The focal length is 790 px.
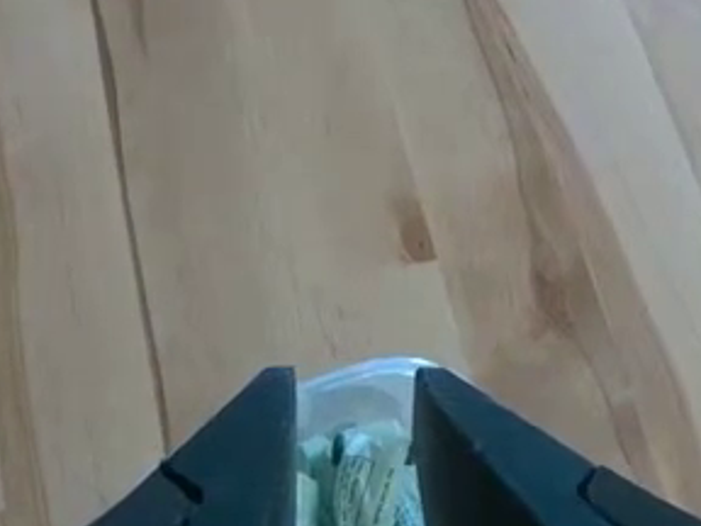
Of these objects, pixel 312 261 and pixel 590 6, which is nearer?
pixel 312 261

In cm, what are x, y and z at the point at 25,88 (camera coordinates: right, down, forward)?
(-10.1, -5.4, 24.1)

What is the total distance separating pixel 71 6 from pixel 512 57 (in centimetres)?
14.4

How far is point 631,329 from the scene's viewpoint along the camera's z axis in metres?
0.24

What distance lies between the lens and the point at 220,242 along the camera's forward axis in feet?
0.76

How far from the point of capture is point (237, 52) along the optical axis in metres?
0.25

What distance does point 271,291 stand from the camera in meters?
0.23

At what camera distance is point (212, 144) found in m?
0.24

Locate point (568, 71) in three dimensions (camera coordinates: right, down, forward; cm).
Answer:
(7.0, -6.2, 26.4)

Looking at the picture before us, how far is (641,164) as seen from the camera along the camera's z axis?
10.07 inches

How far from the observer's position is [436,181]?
0.807ft

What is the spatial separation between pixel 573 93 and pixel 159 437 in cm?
16.7

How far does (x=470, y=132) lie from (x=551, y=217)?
1.43 inches

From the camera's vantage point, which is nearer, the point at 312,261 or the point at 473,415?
the point at 473,415

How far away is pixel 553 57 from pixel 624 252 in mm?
69

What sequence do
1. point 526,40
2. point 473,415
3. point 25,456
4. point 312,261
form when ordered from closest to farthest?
point 473,415
point 25,456
point 312,261
point 526,40

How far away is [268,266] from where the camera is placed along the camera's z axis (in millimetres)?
231

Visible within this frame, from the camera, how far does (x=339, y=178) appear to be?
0.796 feet

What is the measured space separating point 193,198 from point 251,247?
2.3 cm

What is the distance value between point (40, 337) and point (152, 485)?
0.532 feet

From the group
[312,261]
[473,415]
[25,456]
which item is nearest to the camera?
[473,415]

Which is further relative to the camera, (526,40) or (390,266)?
(526,40)

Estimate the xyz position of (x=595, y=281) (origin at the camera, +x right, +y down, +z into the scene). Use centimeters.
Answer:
(7.2, 0.6, 24.1)
